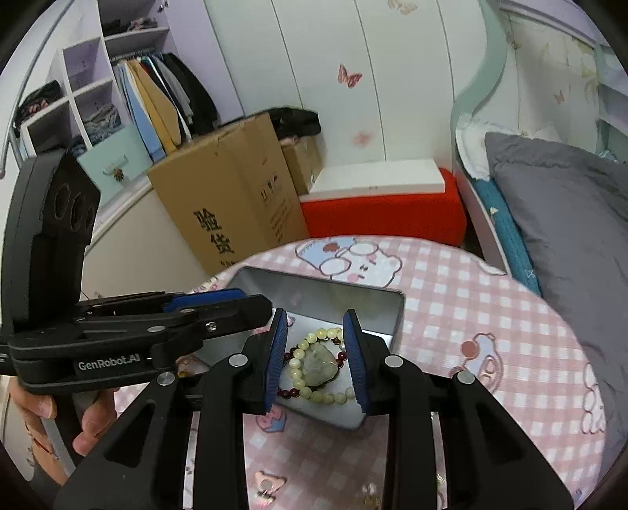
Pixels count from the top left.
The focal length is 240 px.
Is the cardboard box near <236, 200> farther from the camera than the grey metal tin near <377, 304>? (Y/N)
Y

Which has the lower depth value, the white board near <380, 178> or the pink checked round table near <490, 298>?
The pink checked round table

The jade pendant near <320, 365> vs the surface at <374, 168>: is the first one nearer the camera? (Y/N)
Y

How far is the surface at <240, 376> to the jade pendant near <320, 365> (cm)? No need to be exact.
12 cm

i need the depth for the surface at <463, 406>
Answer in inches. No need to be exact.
2 in

